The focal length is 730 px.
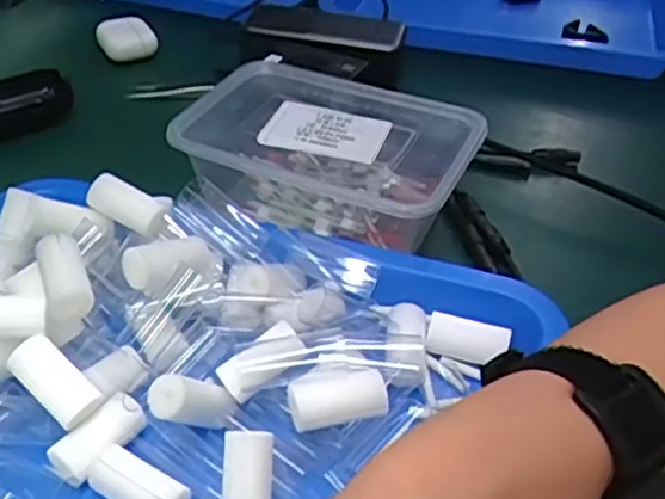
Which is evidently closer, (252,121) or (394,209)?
(394,209)

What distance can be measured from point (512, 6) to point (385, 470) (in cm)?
63.9

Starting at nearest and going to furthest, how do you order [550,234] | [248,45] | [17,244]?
1. [17,244]
2. [550,234]
3. [248,45]

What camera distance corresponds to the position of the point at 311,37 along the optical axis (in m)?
0.558

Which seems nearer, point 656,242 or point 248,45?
point 656,242

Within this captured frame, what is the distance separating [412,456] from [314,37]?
407mm

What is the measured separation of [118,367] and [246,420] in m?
0.062

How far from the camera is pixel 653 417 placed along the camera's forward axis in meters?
0.264

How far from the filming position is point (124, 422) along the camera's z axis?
31.1 cm

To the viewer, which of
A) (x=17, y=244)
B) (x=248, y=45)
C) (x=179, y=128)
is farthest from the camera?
(x=248, y=45)

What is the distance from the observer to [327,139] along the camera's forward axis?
1.423 ft

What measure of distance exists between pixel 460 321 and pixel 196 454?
15.1 cm

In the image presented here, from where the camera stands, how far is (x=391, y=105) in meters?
0.465

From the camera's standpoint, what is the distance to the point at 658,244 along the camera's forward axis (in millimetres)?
452

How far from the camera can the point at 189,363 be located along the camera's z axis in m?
0.357

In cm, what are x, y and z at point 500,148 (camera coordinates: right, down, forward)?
(11.7, -7.0, 51.7)

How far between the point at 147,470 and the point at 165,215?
0.136 m

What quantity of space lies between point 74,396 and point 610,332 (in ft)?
0.755

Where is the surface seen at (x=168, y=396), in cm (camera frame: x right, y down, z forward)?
(-6.9, 6.2, 30.6)

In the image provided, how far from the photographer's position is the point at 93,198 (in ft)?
1.257

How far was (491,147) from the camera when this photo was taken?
1.689 feet

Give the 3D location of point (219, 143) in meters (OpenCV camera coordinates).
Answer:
(-0.066, -0.062, 0.423)

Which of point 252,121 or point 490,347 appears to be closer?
point 490,347
